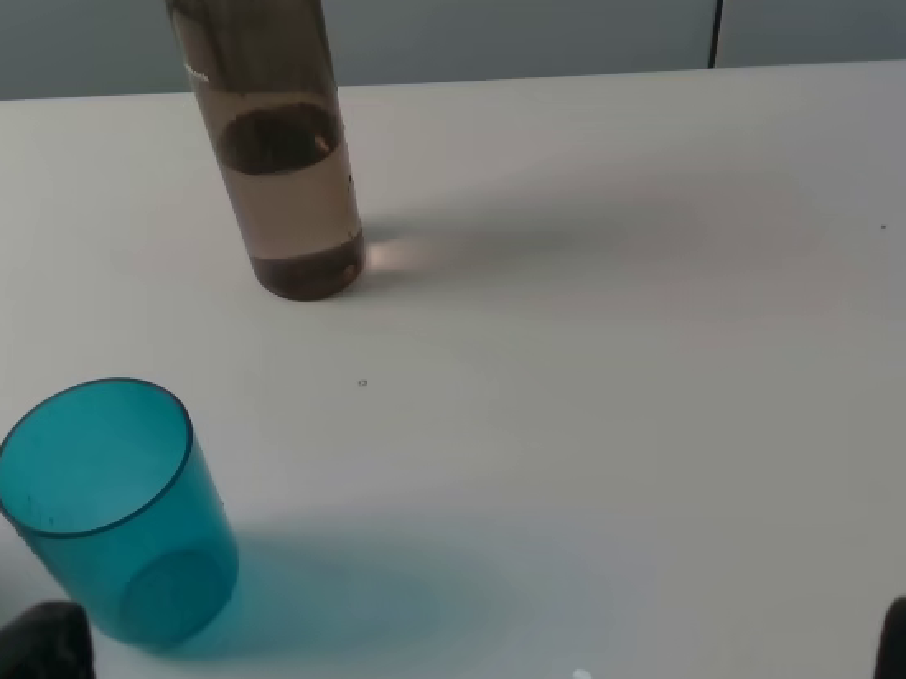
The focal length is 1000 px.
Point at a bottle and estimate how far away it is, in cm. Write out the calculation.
Position in the image: (251, 32)
Edge pixels: (213, 143), (339, 119)
Size in the image = sqrt((339 - 213)**2 + (143 - 119)**2) = 128 px
Real size ~ 5.8 cm
Depth = focal length * real size / size in the image = 1000 * 5.8 / 128 = 45.3 cm
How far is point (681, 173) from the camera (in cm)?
56.5
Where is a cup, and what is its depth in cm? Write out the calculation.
Position in the image: (104, 487)
Edge pixels: (45, 400), (216, 612)
Size in the image = sqrt((216 - 45)**2 + (612 - 400)**2) = 272 px
Real size ~ 10.8 cm
Depth = focal length * real size / size in the image = 1000 * 10.8 / 272 = 39.7 cm
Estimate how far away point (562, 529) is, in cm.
42.7
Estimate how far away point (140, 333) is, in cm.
50.5
